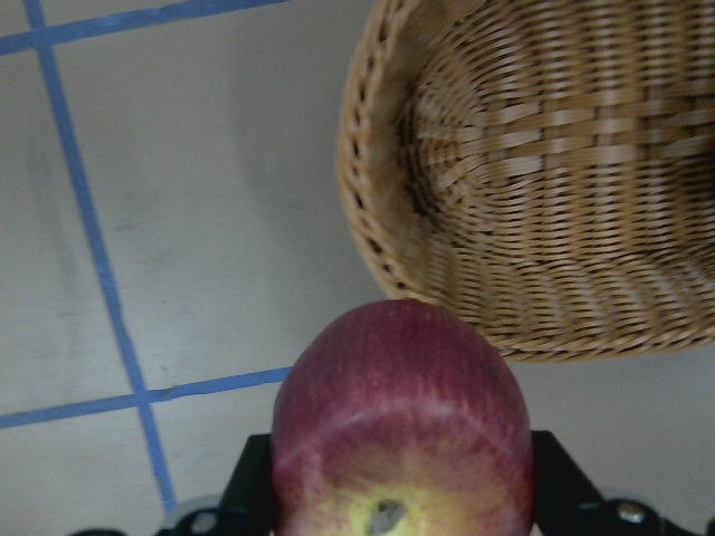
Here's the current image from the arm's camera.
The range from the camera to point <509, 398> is 140 mm.
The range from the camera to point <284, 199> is 330 mm.
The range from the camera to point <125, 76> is 308 mm.
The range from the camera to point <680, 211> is 338 mm.
